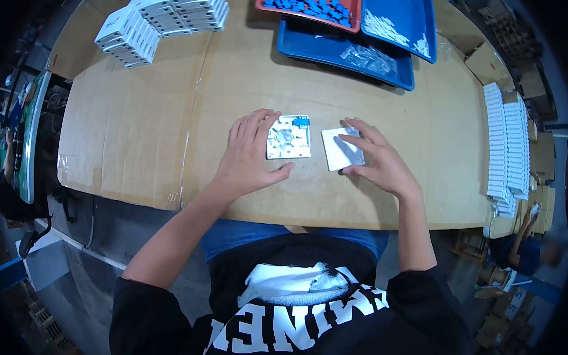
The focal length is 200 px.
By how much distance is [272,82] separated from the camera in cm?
39.6

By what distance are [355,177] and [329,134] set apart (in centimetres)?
11.3

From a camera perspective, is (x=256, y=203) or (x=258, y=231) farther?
(x=258, y=231)

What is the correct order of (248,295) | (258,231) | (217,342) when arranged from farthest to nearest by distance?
(258,231), (248,295), (217,342)

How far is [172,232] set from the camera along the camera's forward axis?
26.1 centimetres

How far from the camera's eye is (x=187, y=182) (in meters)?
0.384

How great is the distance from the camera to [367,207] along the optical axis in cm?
42.0

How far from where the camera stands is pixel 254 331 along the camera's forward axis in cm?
21.4

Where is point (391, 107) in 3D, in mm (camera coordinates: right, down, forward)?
(273, -181, 423)

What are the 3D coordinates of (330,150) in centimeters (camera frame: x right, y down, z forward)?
(9.9, -5.7, 40.4)

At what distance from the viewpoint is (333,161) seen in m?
0.405

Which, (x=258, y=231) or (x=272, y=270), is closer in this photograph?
(x=272, y=270)

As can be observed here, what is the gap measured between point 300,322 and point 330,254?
0.640 feet

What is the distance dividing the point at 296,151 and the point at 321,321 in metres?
0.323

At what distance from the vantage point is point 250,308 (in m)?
0.242

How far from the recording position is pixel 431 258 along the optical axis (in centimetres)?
31.0

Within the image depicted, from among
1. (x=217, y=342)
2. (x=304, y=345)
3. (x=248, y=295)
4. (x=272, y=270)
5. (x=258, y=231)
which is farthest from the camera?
(x=258, y=231)

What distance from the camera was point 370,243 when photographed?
46.7cm

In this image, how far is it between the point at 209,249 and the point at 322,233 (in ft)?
0.914

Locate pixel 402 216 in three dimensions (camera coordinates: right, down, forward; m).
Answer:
(0.238, 0.076, 0.334)

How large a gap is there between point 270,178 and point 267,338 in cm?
27.1

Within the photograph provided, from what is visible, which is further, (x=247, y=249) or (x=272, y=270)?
(x=247, y=249)

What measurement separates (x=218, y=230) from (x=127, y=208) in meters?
0.947
